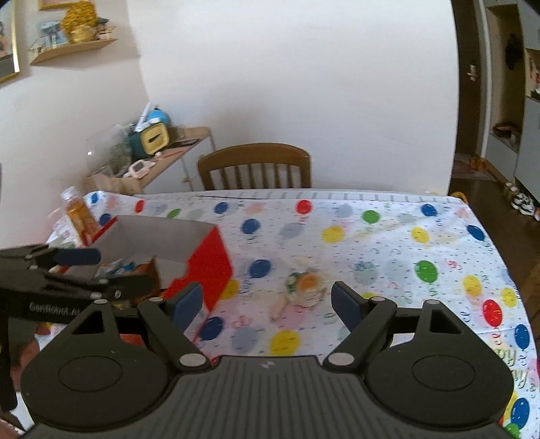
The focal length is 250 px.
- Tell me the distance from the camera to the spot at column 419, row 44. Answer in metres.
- 0.723 m
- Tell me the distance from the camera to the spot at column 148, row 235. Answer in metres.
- 0.466 m
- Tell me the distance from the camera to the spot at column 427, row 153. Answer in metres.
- 1.015 m
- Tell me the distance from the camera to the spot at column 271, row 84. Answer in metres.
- 1.029 m
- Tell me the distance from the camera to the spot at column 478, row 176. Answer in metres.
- 1.824 m
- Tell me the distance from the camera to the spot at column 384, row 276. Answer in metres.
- 0.369 m
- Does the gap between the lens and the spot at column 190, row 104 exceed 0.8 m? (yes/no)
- Yes
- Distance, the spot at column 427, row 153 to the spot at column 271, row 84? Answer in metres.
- 0.815 m
